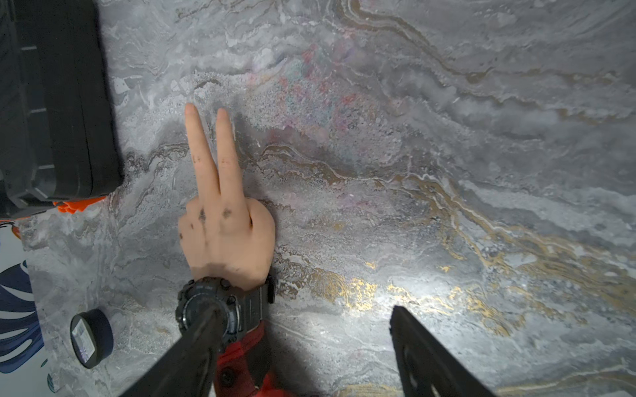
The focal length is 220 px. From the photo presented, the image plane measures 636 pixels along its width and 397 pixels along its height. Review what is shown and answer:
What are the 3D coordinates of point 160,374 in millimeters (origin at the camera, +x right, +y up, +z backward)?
(-41, -47, -62)

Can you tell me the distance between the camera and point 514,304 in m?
0.151

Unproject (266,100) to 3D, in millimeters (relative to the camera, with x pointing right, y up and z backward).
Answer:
(-41, 87, -220)

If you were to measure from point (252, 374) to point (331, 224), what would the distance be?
0.138 m

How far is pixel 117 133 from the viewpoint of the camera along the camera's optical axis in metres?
0.316

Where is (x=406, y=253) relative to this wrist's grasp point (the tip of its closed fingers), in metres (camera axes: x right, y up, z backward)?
(0.077, 0.007, -0.081)

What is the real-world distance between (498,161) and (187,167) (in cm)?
29.6

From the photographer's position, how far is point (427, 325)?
173 millimetres

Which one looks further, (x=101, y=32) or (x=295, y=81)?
(x=101, y=32)

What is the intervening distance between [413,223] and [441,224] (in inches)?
0.75

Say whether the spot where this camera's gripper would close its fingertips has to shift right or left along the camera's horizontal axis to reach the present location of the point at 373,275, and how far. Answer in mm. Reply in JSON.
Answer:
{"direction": "right", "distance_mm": 54}

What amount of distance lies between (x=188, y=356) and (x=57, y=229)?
1.742ft

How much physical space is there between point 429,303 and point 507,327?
4.8 cm

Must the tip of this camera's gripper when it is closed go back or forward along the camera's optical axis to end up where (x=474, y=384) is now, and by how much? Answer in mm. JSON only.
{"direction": "back", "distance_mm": 38}

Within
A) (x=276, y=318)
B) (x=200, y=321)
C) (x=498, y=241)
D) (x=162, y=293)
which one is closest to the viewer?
(x=200, y=321)

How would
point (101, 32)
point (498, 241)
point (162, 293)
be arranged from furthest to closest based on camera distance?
point (101, 32) → point (162, 293) → point (498, 241)

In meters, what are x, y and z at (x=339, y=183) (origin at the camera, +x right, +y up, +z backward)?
(0.027, 0.009, -0.195)

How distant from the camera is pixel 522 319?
5.90 inches

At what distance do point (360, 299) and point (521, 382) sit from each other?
0.373 feet

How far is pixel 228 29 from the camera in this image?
23.4cm

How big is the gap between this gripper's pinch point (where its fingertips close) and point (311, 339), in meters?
0.140

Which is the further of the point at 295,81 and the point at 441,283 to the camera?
the point at 295,81

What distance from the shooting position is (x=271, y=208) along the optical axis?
0.223 m

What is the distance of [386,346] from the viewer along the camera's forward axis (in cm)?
18.5

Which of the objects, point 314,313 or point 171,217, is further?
point 171,217

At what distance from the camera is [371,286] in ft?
0.617

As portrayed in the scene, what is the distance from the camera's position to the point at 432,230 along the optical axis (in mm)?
169
